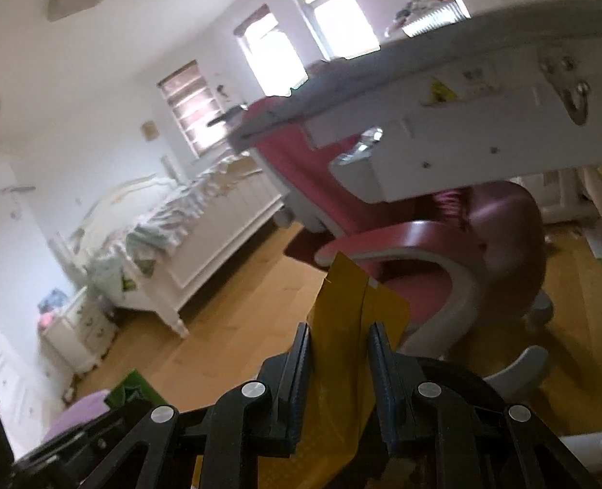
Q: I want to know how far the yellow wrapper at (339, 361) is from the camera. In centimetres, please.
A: About 11.5 cm.
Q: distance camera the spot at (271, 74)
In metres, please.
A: About 3.446 m.
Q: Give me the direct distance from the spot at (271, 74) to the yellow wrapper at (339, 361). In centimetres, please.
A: About 405.2 cm.
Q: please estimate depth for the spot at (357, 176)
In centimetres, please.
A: About 29.1 cm.
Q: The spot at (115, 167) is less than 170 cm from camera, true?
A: No.
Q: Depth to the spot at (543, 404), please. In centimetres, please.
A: About 44.6 cm.
